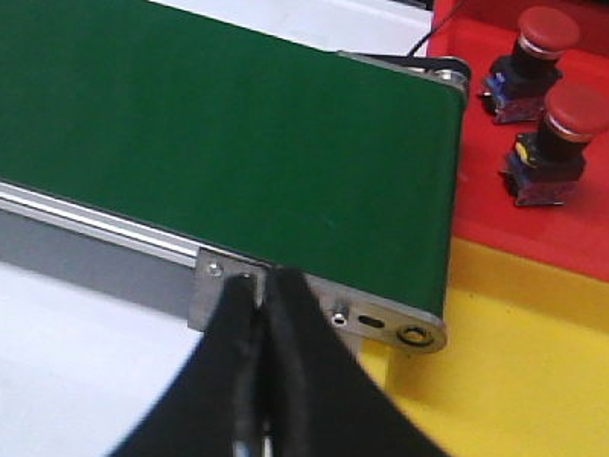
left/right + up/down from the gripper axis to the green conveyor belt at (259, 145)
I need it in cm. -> left 0.4, down 6.9
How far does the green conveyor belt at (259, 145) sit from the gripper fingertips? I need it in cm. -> 26.0
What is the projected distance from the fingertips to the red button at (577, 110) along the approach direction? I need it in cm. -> 29.4
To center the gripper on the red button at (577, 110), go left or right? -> right
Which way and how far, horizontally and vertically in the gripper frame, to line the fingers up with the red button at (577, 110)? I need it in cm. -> right 17.1, down 6.6
